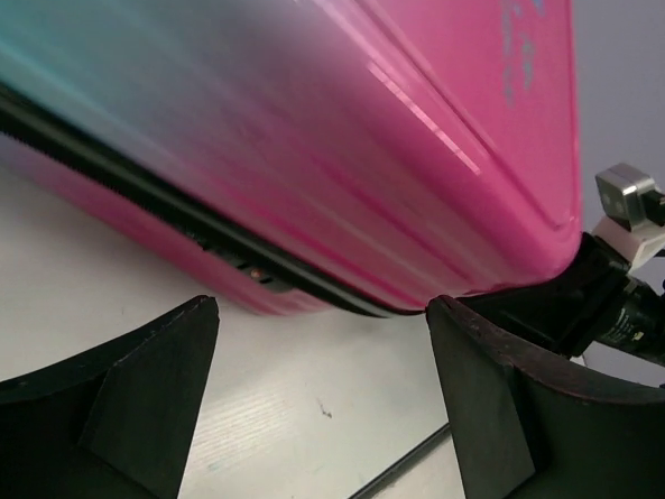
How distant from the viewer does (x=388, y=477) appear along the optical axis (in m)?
0.39

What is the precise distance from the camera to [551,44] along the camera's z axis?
246 mm

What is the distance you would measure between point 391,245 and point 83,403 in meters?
0.14

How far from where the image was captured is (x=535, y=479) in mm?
68

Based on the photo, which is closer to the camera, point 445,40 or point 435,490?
point 445,40

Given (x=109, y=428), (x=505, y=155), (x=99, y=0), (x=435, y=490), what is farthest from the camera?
(x=435, y=490)

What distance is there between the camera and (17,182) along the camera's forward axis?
0.819 ft

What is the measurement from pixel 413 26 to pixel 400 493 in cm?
39.5

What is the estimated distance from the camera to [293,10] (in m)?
0.12

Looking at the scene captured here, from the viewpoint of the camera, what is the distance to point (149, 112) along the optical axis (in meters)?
0.15

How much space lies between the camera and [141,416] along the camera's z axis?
0.09 meters

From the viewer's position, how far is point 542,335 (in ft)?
1.07

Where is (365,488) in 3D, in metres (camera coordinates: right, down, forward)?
(0.028, 0.208, 0.372)

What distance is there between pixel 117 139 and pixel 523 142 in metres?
0.17

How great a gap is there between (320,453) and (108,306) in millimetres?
201

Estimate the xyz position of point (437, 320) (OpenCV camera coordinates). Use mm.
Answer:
(33, 22, 133)

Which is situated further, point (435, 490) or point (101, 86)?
point (435, 490)

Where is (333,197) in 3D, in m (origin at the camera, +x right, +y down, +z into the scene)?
(0.000, -0.021, 0.172)

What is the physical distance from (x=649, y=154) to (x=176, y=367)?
2.567 feet

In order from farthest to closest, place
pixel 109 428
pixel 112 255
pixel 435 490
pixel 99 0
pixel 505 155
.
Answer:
pixel 435 490 → pixel 112 255 → pixel 505 155 → pixel 99 0 → pixel 109 428

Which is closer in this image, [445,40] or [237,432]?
[445,40]

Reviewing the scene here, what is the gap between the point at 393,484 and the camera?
39.3 cm

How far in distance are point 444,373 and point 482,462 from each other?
0.114 feet
